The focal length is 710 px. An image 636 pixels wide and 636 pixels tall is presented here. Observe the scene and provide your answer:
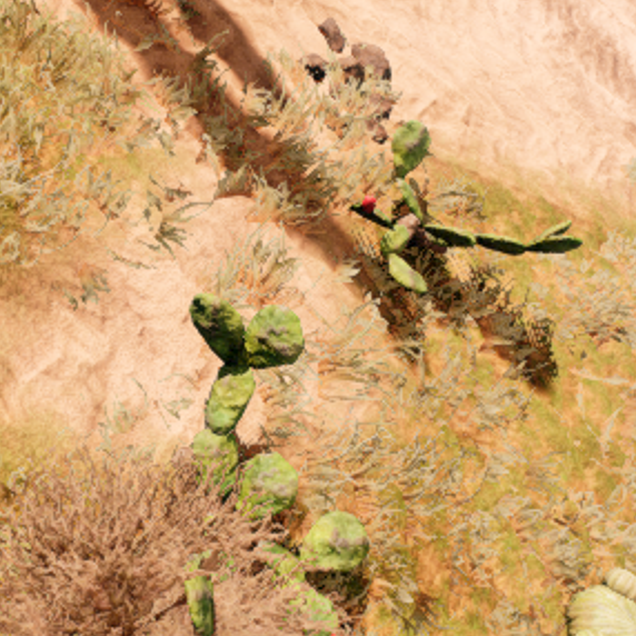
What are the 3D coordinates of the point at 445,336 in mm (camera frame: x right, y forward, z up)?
(457, 2861, -77)

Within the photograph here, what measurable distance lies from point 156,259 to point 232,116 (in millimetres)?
761

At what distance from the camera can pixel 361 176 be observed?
2.81 metres

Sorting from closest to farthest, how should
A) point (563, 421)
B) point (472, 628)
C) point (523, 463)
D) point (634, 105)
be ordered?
point (472, 628) → point (523, 463) → point (563, 421) → point (634, 105)

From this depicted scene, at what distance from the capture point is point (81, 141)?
2.09 metres

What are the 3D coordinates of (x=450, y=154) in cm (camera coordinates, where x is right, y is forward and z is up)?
(56, 347, 74)

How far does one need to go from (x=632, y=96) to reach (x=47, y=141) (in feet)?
14.2

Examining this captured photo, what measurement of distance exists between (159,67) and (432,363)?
148 cm

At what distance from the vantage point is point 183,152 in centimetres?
243

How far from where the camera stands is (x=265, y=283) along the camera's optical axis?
7.86 ft

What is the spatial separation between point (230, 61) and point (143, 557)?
6.70 feet

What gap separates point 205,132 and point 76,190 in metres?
0.64

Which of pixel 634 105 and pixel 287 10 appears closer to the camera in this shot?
pixel 287 10

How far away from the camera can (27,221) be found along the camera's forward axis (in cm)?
187

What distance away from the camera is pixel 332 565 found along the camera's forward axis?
1875 millimetres

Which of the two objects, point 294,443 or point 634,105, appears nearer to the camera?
point 294,443

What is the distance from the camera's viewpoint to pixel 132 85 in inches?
93.1

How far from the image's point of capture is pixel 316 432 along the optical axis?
227 cm

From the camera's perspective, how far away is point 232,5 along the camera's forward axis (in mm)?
2973

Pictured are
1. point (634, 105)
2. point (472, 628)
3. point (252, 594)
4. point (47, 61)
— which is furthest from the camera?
point (634, 105)

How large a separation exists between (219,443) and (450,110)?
2500mm

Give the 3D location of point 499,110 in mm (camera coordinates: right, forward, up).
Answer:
(879, 3961, 1058)

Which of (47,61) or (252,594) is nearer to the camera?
(252,594)
